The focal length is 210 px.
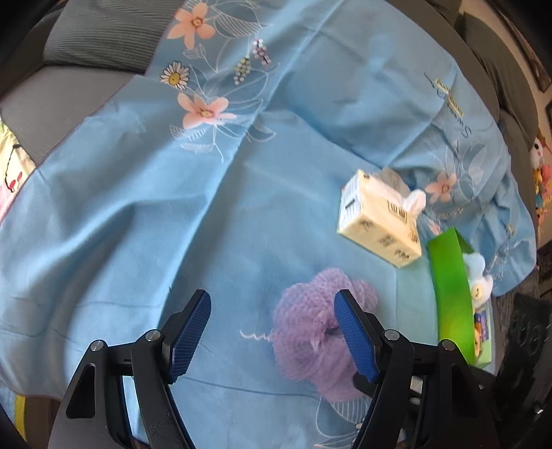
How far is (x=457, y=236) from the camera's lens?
1.000ft

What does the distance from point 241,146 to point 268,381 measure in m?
0.264

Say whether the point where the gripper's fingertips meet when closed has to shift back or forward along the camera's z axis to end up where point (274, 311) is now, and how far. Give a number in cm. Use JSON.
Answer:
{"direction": "forward", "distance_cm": 5.0}

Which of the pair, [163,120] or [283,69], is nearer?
[163,120]

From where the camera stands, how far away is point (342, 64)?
260mm

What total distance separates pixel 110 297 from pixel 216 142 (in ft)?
0.730

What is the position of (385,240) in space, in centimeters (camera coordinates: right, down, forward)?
(14.3, 0.6, 24.5)

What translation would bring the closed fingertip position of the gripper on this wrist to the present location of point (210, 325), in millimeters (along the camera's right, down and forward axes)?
(-50, 36, 22)

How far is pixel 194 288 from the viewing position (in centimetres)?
16.0

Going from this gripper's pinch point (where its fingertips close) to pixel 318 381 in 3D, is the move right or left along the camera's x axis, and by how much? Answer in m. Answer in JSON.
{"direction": "right", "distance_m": 0.038}

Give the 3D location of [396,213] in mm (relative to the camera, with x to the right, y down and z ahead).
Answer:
(157, -29, 240)

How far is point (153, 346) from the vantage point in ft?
0.207

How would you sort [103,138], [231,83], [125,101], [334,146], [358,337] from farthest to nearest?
1. [334,146]
2. [231,83]
3. [125,101]
4. [103,138]
5. [358,337]

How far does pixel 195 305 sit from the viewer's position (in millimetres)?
94

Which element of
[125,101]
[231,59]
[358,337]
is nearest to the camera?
[358,337]

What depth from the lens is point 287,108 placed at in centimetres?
34.4

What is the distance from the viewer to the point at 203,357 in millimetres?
137

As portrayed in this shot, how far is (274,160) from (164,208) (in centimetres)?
16.7

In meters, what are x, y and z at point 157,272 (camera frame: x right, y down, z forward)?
(-0.096, 0.030, 0.154)

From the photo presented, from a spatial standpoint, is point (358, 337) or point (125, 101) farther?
point (125, 101)

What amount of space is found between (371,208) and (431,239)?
0.241 metres

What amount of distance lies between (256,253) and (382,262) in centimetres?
17.9

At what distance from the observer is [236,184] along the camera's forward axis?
9.06 inches

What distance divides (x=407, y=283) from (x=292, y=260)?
7.84 inches

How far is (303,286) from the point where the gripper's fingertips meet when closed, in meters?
0.073

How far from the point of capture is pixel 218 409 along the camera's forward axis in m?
0.120

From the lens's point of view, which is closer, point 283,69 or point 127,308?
point 127,308
